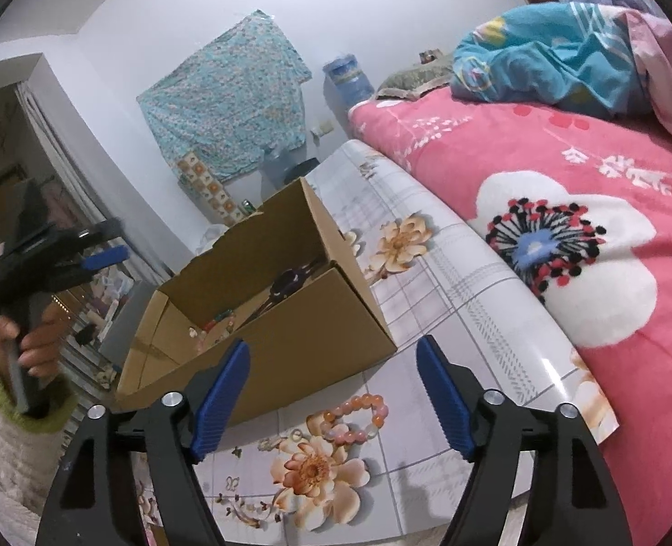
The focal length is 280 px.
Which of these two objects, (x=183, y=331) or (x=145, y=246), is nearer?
(x=183, y=331)

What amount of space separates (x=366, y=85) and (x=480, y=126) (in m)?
1.655

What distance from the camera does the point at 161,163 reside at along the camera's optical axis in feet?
6.032

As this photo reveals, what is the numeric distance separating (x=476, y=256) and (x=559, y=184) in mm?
126

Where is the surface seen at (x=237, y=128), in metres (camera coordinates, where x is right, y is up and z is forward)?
(-0.764, 1.119, 1.873)

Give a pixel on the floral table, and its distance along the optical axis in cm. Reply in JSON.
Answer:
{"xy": [441, 264], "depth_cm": 25.3}

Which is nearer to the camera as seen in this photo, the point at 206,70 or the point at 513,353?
the point at 513,353

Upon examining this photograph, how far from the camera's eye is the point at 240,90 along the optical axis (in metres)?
1.687

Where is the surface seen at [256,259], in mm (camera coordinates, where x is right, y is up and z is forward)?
(-115, 20, 396)

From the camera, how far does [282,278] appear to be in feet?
1.274

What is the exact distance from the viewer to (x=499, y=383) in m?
0.154

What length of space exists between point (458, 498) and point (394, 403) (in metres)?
0.096

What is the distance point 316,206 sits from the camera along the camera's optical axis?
0.915 feet

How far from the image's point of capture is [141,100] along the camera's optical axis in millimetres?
1538

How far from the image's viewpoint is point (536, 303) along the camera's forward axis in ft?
0.572

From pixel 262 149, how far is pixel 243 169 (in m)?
0.230

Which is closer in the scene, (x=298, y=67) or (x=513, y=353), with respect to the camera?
(x=513, y=353)

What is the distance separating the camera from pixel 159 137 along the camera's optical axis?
176.9cm
